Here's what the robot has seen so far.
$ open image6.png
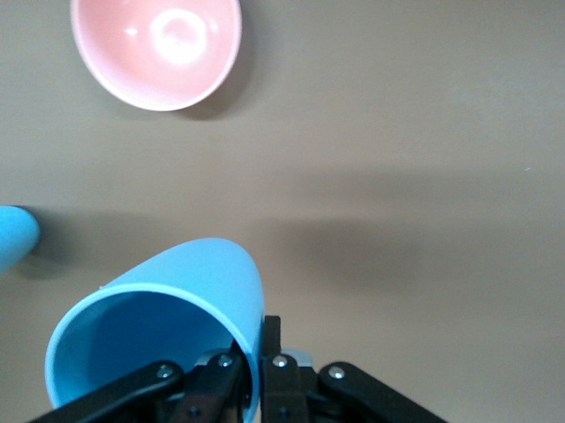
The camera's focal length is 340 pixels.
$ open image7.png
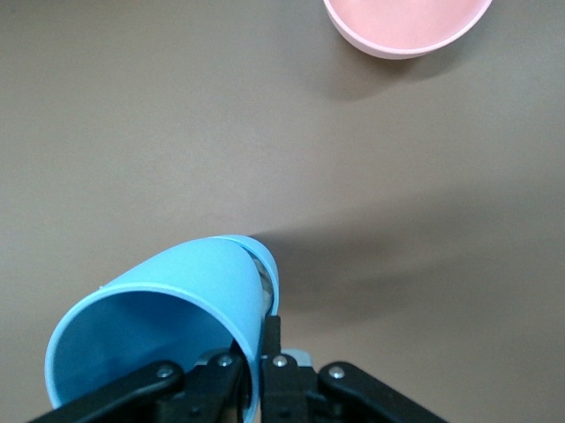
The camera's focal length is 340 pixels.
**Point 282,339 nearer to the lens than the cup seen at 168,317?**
no

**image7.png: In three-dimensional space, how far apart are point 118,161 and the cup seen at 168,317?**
approx. 19.1 centimetres

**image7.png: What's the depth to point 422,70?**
approx. 30.8 centimetres

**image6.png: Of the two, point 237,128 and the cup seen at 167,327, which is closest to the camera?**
the cup seen at 167,327

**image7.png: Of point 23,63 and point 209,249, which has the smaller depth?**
point 209,249

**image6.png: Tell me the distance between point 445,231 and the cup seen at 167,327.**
approx. 30.2 centimetres

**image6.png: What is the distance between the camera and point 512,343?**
approx. 40.5 centimetres

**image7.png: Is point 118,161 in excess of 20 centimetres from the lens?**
yes

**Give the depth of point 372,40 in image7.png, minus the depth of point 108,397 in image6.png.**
19.8 centimetres

